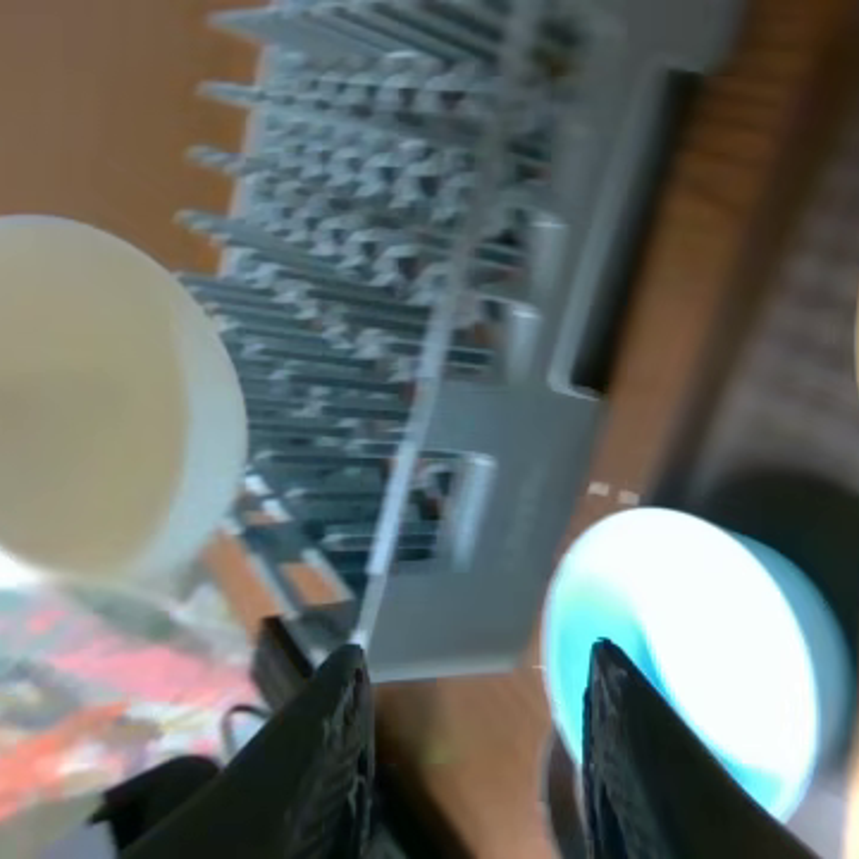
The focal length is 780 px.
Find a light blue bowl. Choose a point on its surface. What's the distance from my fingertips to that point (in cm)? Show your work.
Where the fingertips would meet: at (465, 710), depth ≈ 9.5 cm
Light blue bowl: at (674, 588), depth ≈ 32.1 cm
Ahead = object depth - fingertip depth = 32.1 - 9.5 = 22.6 cm
Right of the fingertips ≈ 8.6 cm
Down from the fingertips ≈ 3.3 cm
Total distance = sqrt(ahead^2 + right^2 + down^2) = sqrt(22.6^2 + 8.6^2 + 3.3^2) = 24.4 cm
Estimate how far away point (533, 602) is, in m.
0.41
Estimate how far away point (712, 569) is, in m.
0.30
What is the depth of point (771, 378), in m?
0.30
